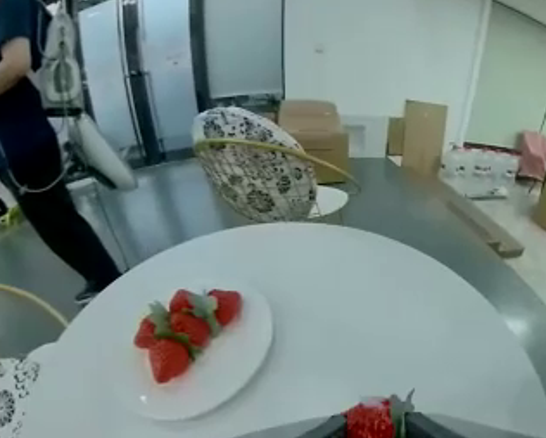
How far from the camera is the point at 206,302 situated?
250mm

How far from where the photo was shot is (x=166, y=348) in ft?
0.705

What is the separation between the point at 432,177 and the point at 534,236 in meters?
1.377

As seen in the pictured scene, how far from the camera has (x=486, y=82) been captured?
2822 mm

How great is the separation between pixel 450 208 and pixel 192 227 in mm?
2192

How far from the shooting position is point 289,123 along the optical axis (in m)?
2.453

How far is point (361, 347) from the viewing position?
0.206 meters

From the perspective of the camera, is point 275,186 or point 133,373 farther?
point 275,186

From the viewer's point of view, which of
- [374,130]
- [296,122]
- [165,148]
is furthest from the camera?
[165,148]

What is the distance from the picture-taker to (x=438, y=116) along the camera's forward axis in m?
2.985

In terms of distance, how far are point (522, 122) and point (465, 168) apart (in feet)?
4.815

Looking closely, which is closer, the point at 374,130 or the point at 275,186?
the point at 275,186

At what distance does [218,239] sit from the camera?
41.1cm

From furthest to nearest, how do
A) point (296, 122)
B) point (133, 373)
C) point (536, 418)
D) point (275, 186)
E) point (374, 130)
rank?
point (374, 130), point (296, 122), point (275, 186), point (133, 373), point (536, 418)

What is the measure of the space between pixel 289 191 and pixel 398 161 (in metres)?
3.076

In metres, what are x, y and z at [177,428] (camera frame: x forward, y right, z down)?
(0.172, -0.089, 0.154)

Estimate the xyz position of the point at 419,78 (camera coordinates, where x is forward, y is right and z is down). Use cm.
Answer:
(288.7, 163.7, -186.0)

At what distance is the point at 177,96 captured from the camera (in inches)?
135.05

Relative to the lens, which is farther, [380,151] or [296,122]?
[380,151]

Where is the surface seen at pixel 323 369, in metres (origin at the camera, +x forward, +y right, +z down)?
(0.195, 0.037, 0.126)

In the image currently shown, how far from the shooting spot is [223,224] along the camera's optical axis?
2116 mm

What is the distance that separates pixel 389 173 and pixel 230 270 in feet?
9.347

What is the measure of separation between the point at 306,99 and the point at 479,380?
10.892 feet
